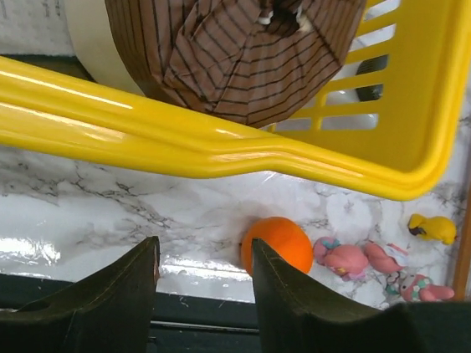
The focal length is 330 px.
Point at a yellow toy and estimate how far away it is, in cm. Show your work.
Location: (437, 227)
Endpoints: (430, 239), (435, 217)
Span in the image = sqrt((435 - 430)^2 + (239 - 217)^2) = 23 px
Real span: about 3.1 cm
Distance from the camera = focal length * real span / span in the image = 330 * 3.1 / 23 = 44.5 cm
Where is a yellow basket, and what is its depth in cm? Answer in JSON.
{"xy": [7, 102], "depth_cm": 8.3}
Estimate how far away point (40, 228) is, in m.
0.304
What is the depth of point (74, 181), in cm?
31.0
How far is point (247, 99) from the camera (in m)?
0.139
